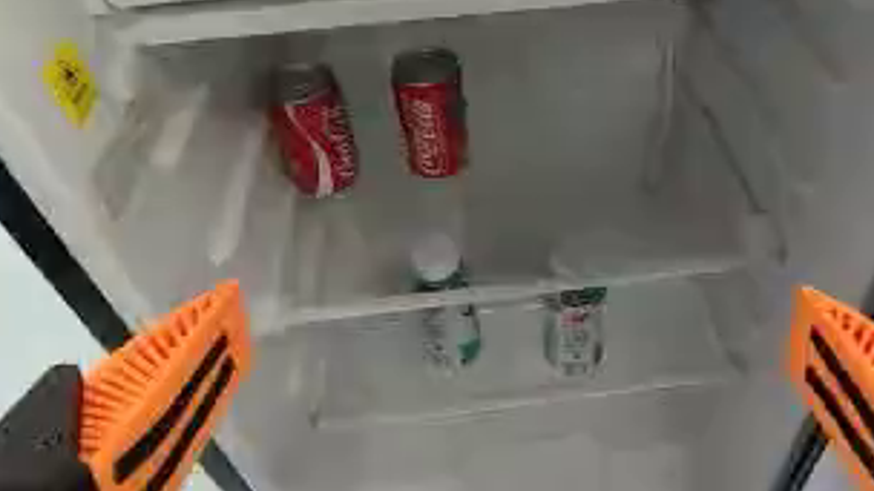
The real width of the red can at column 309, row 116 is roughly 59 mm.
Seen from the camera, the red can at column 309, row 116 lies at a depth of 538 mm.
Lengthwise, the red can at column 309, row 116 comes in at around 114 mm.
